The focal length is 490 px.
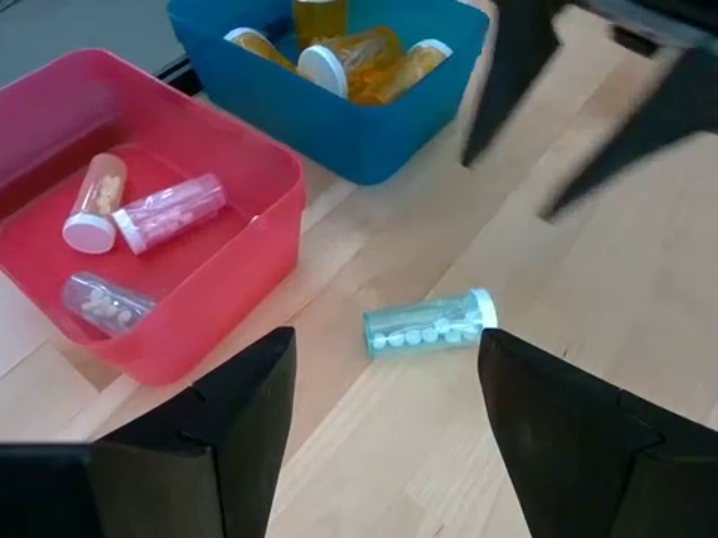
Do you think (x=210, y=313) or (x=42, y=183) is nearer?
(x=210, y=313)

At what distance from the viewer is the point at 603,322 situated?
0.262 meters

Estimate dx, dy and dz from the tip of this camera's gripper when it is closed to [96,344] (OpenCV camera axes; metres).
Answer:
(-0.106, 0.008, 0.069)

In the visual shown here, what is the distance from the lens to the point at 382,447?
22.2cm

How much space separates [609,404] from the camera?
7.1cm

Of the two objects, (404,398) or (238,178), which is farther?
(238,178)

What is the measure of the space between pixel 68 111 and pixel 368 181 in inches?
7.53

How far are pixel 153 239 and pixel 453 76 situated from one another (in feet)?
0.683

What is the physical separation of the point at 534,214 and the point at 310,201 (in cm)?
14.1

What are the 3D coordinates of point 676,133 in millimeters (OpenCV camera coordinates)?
(117, -50, 182)

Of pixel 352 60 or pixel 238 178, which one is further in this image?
pixel 352 60

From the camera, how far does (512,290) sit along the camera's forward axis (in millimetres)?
273

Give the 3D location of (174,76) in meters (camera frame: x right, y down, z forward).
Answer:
(-0.138, -0.144, 0.357)

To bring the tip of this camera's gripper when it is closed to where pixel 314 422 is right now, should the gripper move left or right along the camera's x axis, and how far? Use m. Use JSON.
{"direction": "left", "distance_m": 0.027}

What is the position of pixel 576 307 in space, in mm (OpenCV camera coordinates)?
(118, 21, 267)

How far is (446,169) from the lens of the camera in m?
0.329

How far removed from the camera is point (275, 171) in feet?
0.827

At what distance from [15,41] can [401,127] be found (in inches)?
89.95

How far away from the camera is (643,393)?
23.9 centimetres

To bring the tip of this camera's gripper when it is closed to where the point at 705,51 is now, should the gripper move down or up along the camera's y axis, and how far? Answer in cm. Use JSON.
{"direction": "up", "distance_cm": 9.5}

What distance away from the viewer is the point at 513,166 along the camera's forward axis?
0.332 meters

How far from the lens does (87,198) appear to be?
0.910 feet

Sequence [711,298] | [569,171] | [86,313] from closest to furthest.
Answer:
[86,313]
[711,298]
[569,171]

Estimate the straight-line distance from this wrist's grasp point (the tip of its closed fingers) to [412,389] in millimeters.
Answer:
136

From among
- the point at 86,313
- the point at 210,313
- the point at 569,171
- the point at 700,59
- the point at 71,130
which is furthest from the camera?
the point at 569,171

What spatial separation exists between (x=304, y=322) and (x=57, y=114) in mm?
198
